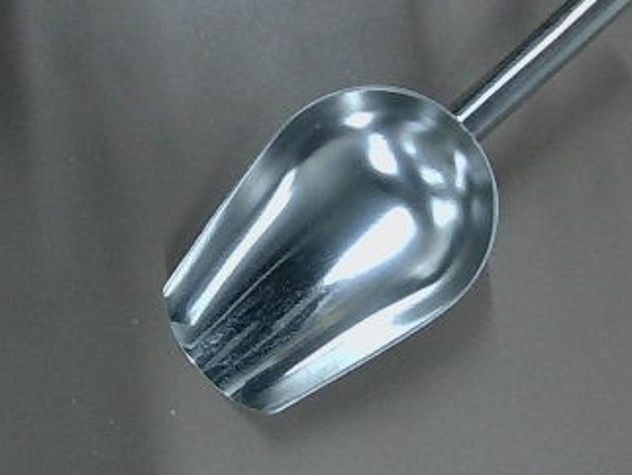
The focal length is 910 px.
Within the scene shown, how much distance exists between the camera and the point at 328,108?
36.1 cm

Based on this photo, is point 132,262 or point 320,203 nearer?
point 320,203

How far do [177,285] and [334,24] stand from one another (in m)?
0.136

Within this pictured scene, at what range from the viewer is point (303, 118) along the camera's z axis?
0.361 metres

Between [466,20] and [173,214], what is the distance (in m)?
0.154

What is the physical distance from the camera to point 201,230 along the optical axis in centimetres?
39.5

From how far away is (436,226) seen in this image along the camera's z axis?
0.368 m

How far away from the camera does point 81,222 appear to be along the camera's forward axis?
1.291 ft

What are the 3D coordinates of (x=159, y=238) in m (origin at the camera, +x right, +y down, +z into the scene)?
(-0.068, 0.000, 0.394)

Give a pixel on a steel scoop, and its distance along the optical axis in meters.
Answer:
(332,250), 0.370 meters

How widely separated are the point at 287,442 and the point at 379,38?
0.181 meters

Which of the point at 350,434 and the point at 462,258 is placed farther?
the point at 350,434

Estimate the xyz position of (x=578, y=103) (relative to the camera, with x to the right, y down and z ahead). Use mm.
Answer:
(113, -58, 406)

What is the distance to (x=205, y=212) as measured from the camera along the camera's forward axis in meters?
0.396

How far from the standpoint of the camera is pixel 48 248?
39.2cm

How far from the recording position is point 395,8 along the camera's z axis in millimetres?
409

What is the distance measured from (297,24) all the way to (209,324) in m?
0.139
